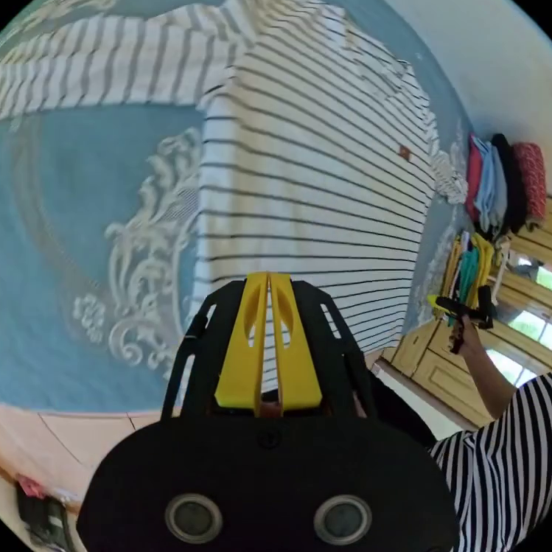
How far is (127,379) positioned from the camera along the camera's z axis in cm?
23.5

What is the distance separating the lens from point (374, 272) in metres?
0.431

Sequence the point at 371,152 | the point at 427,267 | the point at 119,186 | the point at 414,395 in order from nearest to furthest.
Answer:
1. the point at 119,186
2. the point at 371,152
3. the point at 427,267
4. the point at 414,395

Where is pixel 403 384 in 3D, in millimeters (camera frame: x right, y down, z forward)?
(1529, 1271, 1985)

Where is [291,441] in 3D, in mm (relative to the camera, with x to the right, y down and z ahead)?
(4, 45, 45)

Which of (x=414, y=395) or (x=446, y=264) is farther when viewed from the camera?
(x=414, y=395)

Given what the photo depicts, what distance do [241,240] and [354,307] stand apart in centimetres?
29.8

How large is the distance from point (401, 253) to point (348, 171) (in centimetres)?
28.1

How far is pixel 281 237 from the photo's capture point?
0.289m

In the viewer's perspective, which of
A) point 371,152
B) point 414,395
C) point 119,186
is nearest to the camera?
point 119,186

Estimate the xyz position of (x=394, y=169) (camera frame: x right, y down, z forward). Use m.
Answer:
(0.252, -0.228, 0.365)

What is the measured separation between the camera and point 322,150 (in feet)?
0.892

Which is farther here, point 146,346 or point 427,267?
point 427,267

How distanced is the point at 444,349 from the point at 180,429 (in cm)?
259.0

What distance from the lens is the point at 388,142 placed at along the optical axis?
1.099ft

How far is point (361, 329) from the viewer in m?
0.482

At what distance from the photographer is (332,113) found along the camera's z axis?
25.8cm

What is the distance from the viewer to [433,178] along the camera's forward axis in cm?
45.8

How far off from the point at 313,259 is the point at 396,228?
25.4cm

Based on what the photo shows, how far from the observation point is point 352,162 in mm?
305

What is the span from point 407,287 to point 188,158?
0.625m

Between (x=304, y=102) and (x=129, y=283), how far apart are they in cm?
33.5

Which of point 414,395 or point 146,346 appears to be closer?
point 146,346
